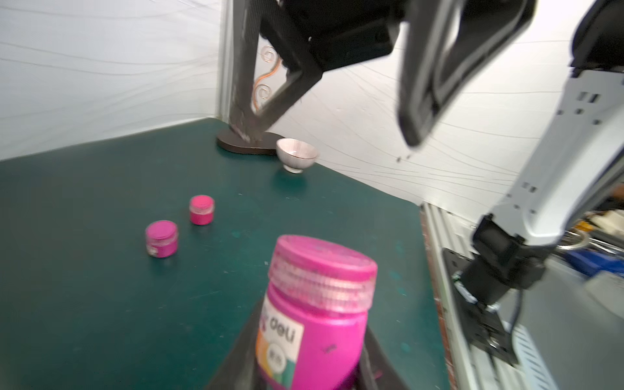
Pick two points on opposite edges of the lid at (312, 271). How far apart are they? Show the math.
Actual span ≈ 3.3 cm
Opposite edges: (271, 261), (374, 288)
Span in pixels = √((374 - 271)² + (288 - 261)²) = 106 px
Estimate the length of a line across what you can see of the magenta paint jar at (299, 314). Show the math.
Actual span ≈ 3.2 cm
Opposite edges: (262, 308), (365, 327)
Span in pixels = √((365 - 262)² + (327 - 308)²) = 105 px
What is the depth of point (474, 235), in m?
0.367
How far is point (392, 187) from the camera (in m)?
0.678
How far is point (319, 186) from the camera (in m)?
0.556
